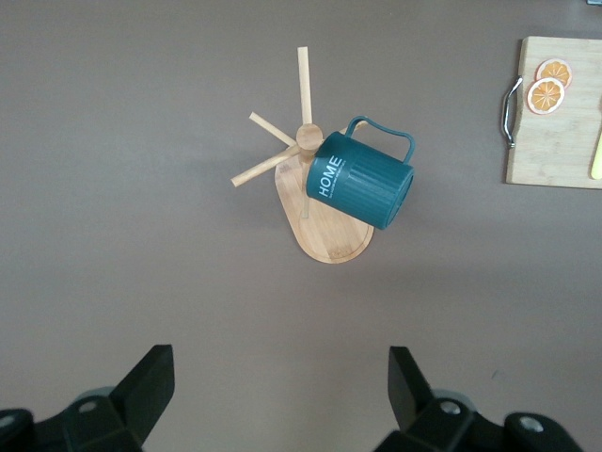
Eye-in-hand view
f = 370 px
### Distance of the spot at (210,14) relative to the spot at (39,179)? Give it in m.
0.402 metres

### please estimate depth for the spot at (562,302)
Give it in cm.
65.7 centimetres

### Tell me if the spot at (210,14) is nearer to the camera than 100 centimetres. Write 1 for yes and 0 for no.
1

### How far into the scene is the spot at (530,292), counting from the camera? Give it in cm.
65.4 centimetres

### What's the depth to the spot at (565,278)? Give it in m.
0.652 metres

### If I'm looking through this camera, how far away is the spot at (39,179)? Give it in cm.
62.0 centimetres

